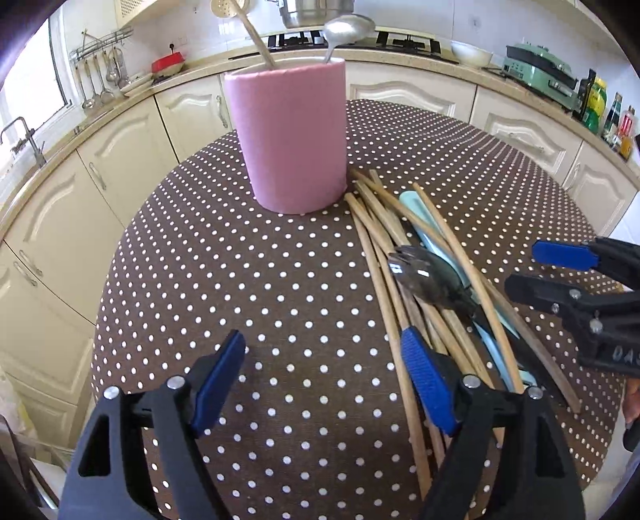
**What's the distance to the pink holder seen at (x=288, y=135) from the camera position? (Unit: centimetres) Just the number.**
13.4

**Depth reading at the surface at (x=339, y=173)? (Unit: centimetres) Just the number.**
17.6

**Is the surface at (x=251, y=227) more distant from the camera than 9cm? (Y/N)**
Y

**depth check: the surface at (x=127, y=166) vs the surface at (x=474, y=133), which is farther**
surface at (x=127, y=166)

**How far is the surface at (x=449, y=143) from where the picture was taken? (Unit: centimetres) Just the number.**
26.1

